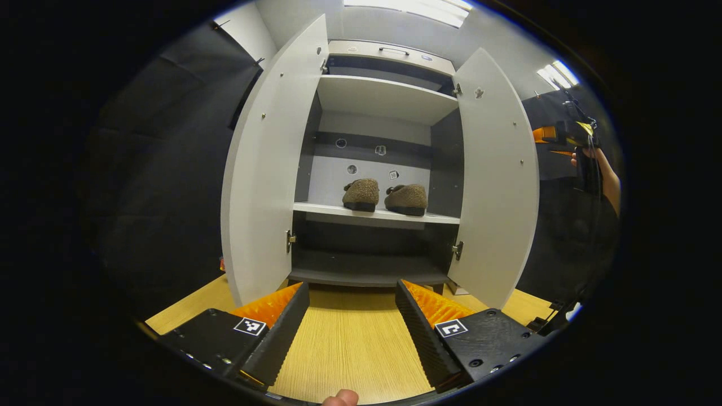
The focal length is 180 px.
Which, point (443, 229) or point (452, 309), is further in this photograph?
point (443, 229)

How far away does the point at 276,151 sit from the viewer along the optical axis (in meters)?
0.27

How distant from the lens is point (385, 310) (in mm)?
468

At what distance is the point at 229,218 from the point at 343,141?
0.57 m

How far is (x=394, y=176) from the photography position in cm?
68.6

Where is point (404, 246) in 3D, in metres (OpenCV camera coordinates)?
(0.191, 0.194, 0.721)

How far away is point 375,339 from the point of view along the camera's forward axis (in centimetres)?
33.0

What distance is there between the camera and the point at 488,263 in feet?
0.99

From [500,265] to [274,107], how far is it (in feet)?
1.68

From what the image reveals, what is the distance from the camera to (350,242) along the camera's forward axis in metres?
0.70

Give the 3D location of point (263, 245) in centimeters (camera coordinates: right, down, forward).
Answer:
(-15.9, 7.4, 26.3)

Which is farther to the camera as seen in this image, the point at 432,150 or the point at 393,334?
the point at 432,150

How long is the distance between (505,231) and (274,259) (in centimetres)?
46.7

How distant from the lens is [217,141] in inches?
23.75

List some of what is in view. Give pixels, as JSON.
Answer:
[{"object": "wooden floor", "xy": [350, 344]}, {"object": "handle", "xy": [394, 51]}]

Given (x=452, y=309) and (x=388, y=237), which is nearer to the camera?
(x=452, y=309)

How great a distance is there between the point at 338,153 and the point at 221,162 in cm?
58.5

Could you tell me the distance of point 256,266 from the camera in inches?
9.38
